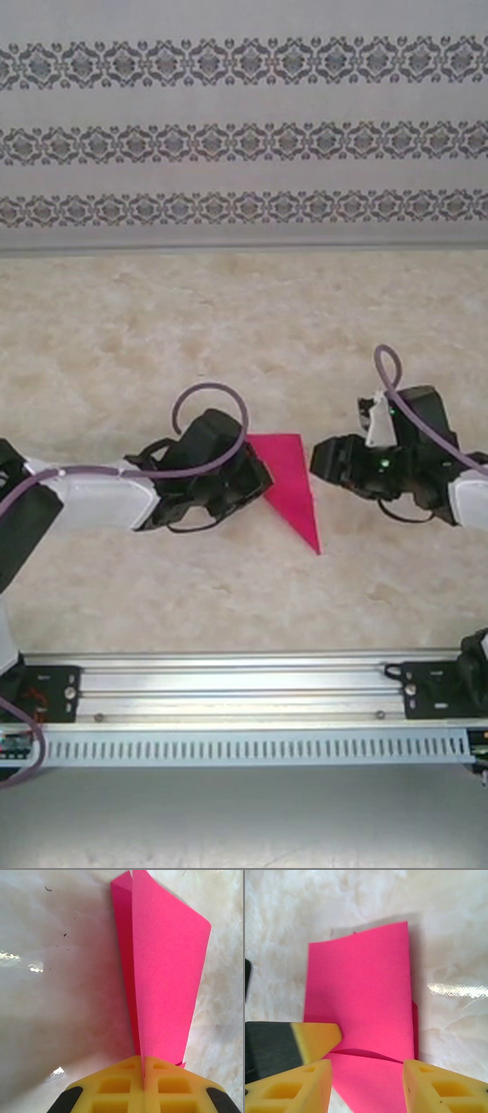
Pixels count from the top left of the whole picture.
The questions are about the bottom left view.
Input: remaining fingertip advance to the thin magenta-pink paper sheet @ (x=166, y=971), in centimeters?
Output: 5.1 cm.
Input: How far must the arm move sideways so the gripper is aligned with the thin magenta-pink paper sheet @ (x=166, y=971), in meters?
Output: Right 0.014 m.
